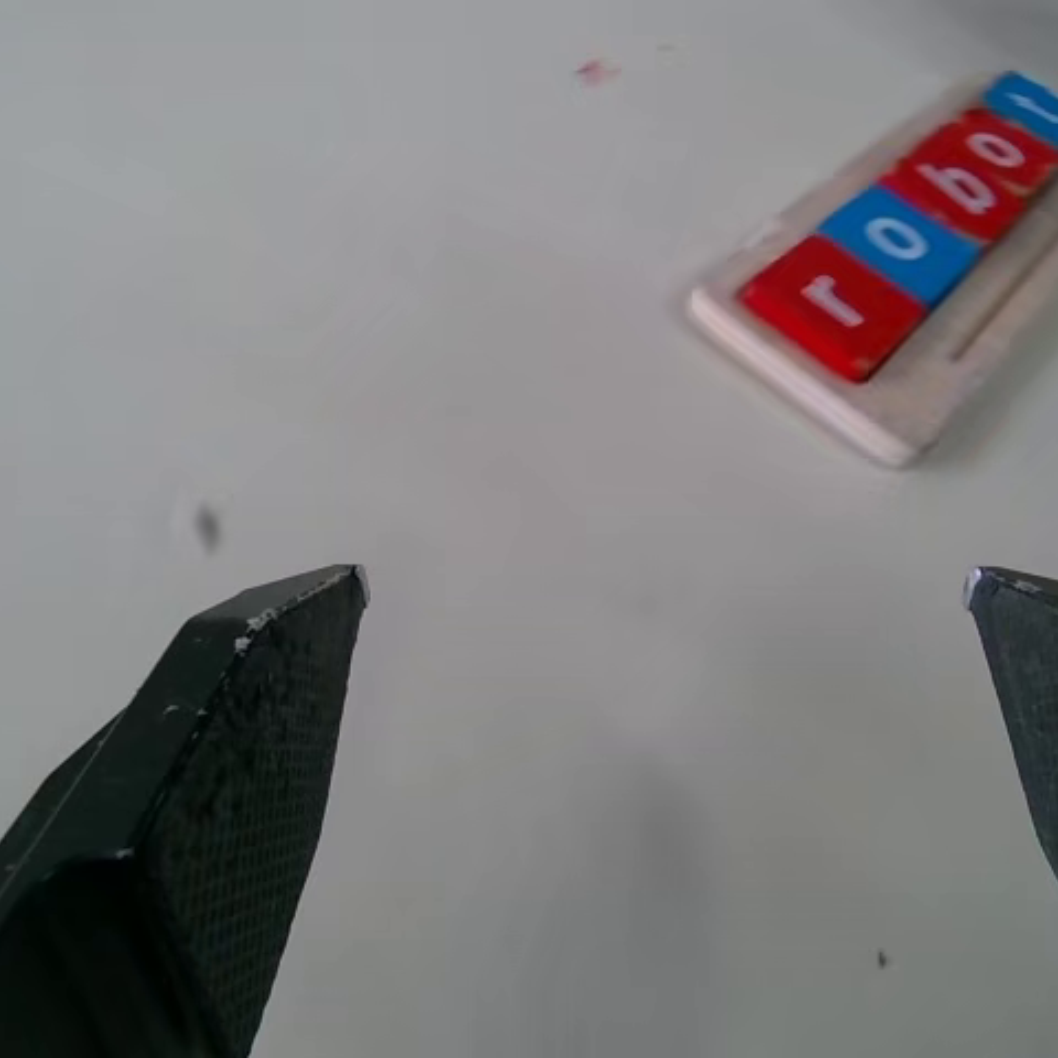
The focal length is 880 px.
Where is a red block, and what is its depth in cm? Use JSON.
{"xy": [814, 296], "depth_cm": 18.7}
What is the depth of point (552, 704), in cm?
13.0
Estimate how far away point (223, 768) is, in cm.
6.6
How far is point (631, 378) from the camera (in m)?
0.171
